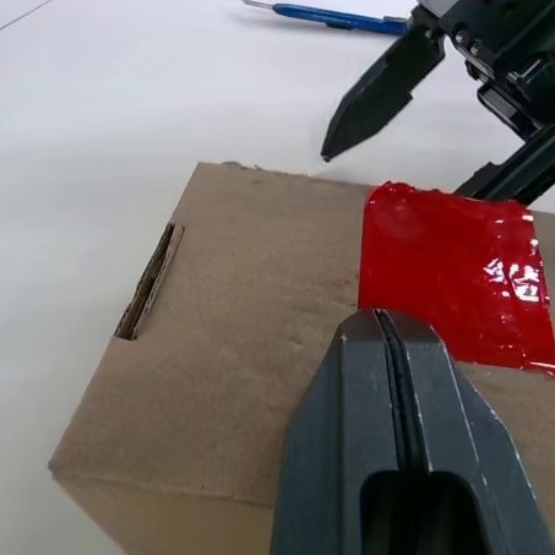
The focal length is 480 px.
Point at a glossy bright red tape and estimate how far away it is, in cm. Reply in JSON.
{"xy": [449, 260], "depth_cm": 12.3}
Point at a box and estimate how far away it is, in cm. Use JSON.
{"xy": [168, 453], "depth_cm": 8.3}
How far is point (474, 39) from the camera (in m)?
0.176
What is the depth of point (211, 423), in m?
0.088
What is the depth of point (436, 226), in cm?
13.0
